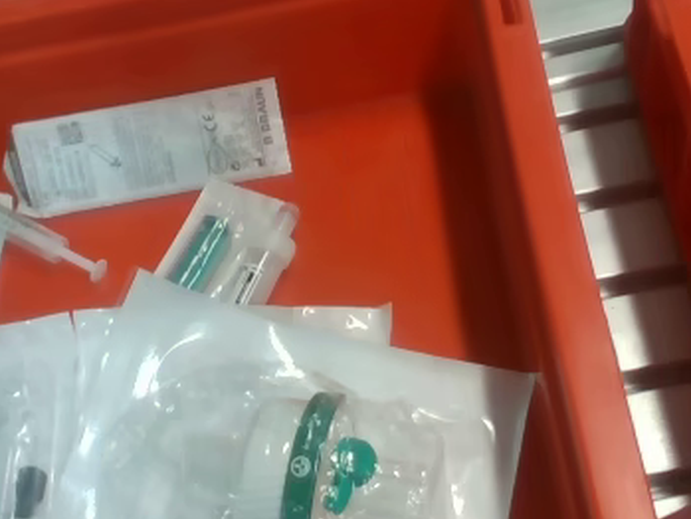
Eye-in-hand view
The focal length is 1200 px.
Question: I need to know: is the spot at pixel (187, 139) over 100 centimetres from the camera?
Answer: No

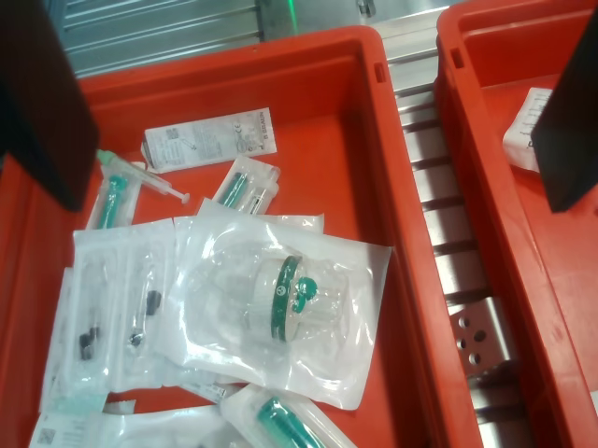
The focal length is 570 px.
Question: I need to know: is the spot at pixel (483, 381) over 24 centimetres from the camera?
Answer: Yes

